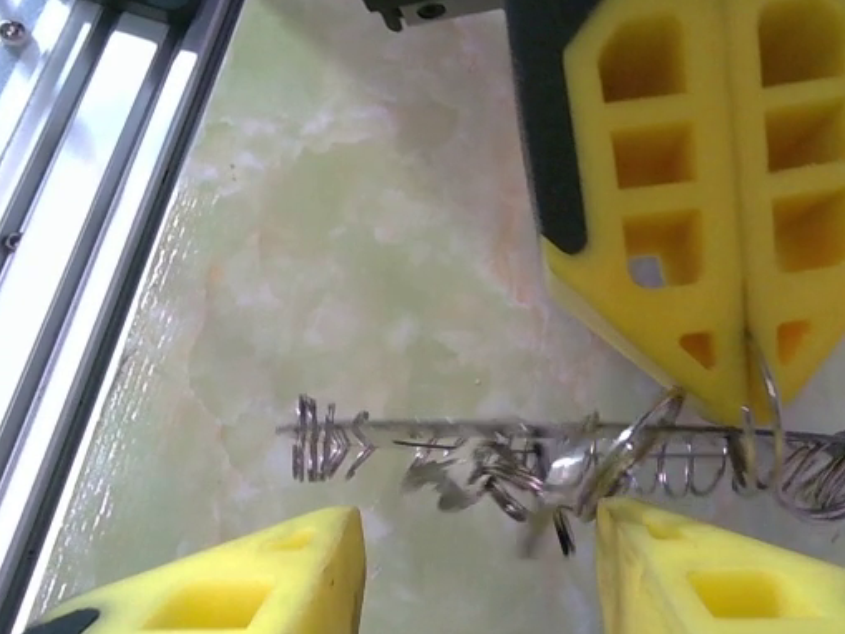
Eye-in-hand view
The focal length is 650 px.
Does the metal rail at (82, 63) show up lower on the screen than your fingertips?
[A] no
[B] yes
[A]
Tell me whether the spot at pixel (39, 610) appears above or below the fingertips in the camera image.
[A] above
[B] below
[B]
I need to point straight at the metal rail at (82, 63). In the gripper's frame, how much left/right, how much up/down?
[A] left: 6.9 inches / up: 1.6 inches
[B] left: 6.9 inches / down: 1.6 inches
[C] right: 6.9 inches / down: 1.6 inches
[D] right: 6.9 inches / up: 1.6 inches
[A]
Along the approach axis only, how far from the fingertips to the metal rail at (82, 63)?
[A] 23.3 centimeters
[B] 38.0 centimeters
[A]
